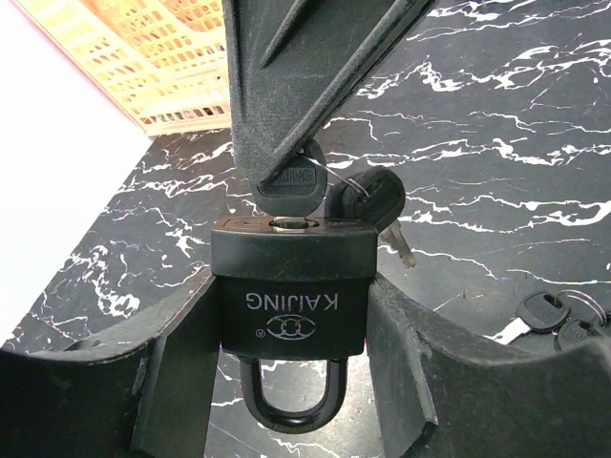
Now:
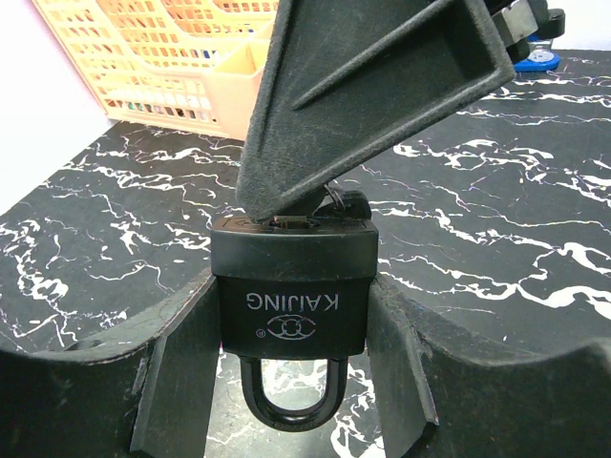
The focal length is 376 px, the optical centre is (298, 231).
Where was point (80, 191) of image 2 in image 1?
[135, 209]
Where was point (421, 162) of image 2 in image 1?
[466, 93]
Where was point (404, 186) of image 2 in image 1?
[451, 124]
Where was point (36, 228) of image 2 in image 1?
[105, 252]
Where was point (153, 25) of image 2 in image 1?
[165, 33]
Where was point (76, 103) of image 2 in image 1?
[116, 129]
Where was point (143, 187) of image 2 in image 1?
[189, 192]
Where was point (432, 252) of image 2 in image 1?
[498, 187]
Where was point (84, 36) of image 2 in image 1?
[106, 63]
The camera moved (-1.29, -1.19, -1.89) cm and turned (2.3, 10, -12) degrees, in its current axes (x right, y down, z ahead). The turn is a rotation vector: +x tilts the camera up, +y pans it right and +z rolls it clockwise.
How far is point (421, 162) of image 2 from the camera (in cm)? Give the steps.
In image 1: (466, 93)
Lens distortion: small
With the camera's turn undone = (466, 93) rotated by (-2.3, -10, 12) degrees = (412, 146)
Disparity in y = 146 - 162 = -16 px
Pixels from centre = 146 - 231 = -85 px
Depth = (focal length * move down - pixels from centre * move ahead) / disparity = (376 * (-1.19) - (-85) * (-1.89)) / (-16) = (-447.44 - 160.65) / (-16) = -608.09 / (-16) = 38.0 cm
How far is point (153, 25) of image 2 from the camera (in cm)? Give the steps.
In image 1: (165, 33)
Lens distortion: small
With the camera's turn undone = (165, 33) rotated by (-2.3, -10, 12) degrees = (137, 8)
Disparity in y = 8 - 25 = -17 px
Pixels from centre = 8 - 231 = -223 px
Depth = (focal length * move down - pixels from centre * move ahead) / disparity = (376 * (-1.19) - (-223) * (-1.89)) / (-17) = (-447.44 - 421.47) / (-17) = -868.91 / (-17) = 51.1 cm
